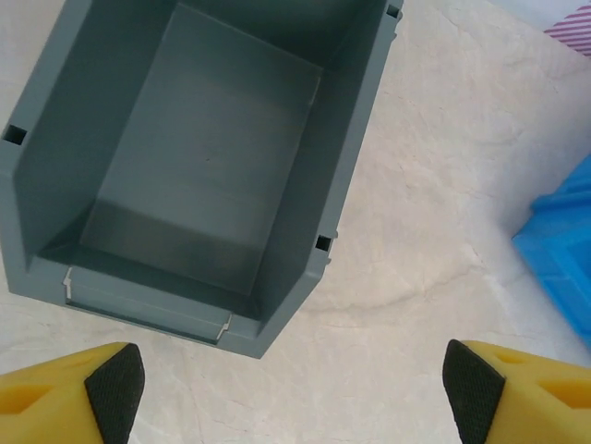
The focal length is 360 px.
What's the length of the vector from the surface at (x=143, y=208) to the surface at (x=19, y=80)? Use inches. Roughly 4.9 inches in a straight line.
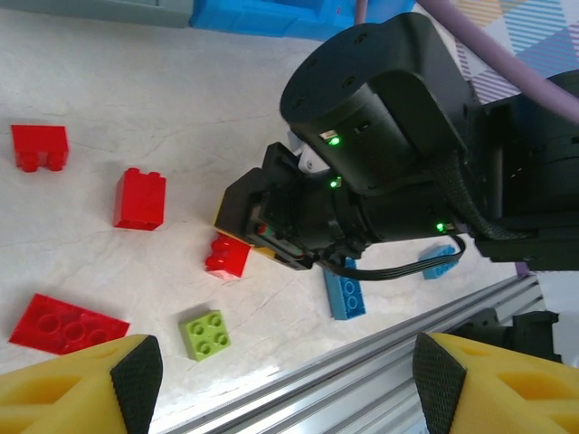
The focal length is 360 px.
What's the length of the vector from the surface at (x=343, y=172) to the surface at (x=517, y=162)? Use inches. Roughly 3.1 inches in a straight line.
